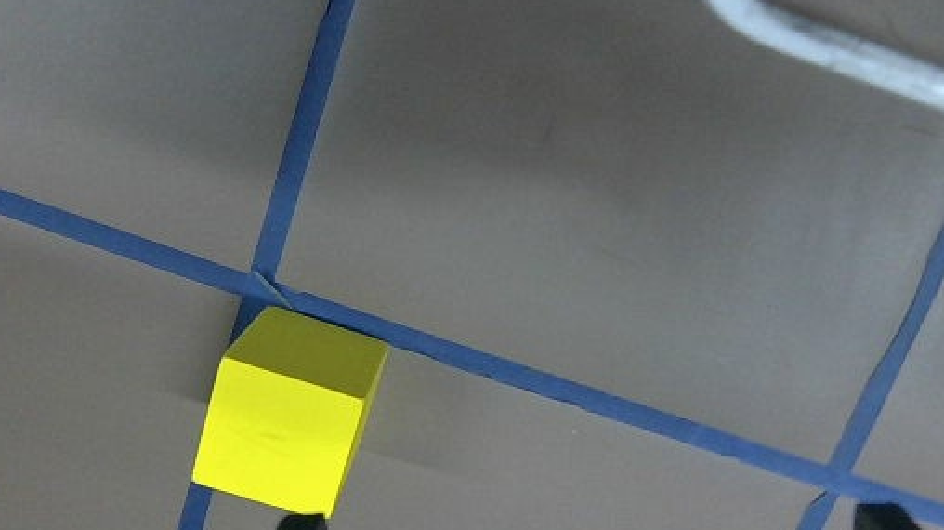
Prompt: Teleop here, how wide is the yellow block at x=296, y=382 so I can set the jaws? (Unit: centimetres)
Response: Looks like 5 cm.

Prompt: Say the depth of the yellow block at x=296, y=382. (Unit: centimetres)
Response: Maybe 29 cm.

